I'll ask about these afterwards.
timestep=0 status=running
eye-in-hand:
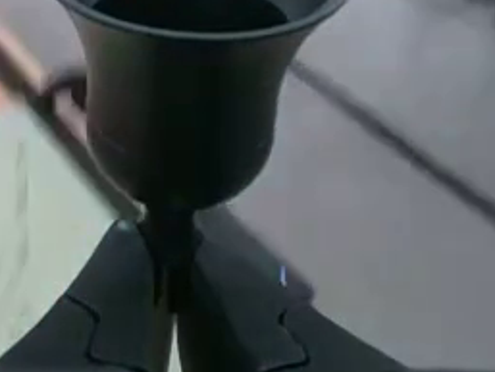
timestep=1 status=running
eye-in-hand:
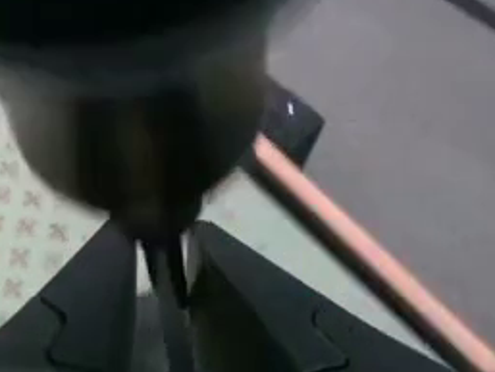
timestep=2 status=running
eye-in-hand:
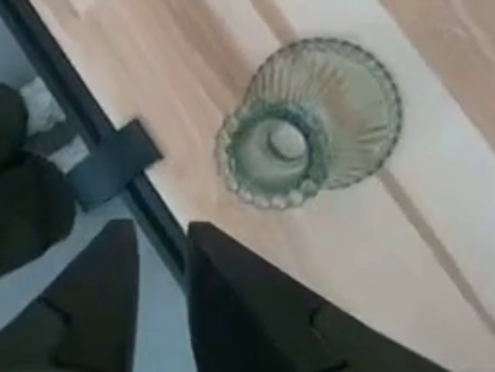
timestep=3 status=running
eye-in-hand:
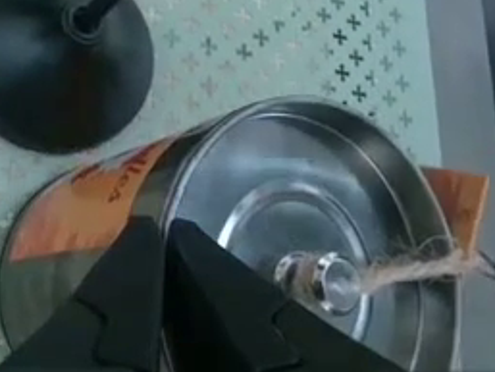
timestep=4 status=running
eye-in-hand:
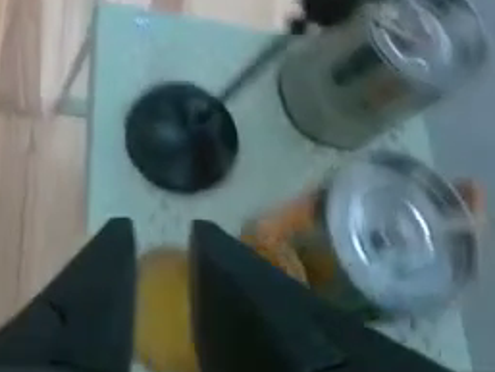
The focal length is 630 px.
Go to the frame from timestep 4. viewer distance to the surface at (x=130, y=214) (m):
0.335
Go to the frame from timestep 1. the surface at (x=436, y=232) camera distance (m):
1.497
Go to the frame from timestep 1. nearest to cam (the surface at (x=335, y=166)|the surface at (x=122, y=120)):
surface at (x=122, y=120)
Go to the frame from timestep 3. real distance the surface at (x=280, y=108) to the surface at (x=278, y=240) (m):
0.025
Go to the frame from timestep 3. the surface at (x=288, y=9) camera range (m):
0.259
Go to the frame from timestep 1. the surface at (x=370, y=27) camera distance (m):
1.823
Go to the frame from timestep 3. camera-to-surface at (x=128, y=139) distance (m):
0.208
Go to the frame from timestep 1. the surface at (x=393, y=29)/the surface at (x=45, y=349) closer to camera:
surface at (x=45, y=349)
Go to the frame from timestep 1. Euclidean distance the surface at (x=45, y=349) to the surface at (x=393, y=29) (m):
1.874
